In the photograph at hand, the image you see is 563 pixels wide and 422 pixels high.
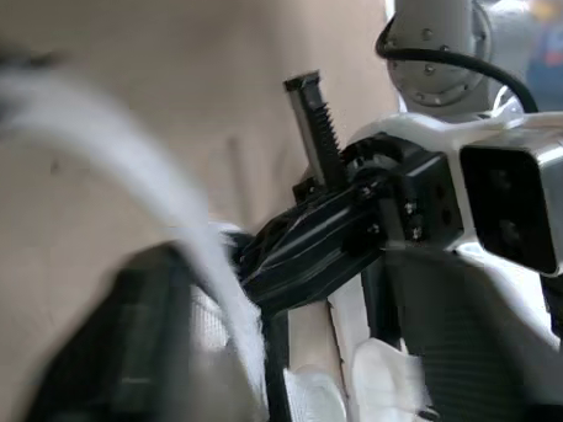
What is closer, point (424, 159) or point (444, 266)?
point (444, 266)

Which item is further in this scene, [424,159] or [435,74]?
[435,74]

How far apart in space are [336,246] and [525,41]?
5.81 inches

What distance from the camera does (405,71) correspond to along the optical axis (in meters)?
0.243

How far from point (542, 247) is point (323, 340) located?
0.596 feet

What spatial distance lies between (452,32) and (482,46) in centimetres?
1.5

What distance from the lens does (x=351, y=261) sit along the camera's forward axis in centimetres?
16.7

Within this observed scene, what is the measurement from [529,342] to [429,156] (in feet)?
0.347

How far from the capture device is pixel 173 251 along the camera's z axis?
0.085m

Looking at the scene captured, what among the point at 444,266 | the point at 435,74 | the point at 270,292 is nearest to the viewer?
the point at 444,266

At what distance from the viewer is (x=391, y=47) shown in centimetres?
24.4

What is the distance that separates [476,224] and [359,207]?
38mm

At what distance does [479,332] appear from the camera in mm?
73

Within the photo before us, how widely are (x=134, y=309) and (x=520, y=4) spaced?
0.773 feet

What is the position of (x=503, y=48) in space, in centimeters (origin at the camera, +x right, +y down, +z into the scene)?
(10.1, -7.5, 22.5)

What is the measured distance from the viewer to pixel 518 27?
226mm

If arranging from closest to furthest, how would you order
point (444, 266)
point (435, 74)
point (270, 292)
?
point (444, 266)
point (270, 292)
point (435, 74)

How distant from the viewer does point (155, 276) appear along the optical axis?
7.7 centimetres

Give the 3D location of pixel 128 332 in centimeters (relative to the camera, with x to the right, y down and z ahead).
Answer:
(-2.1, 1.7, 6.5)

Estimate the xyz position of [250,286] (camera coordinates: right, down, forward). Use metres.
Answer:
(-0.010, 0.023, 0.150)

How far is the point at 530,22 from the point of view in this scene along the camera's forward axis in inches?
9.03

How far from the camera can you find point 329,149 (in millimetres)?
183
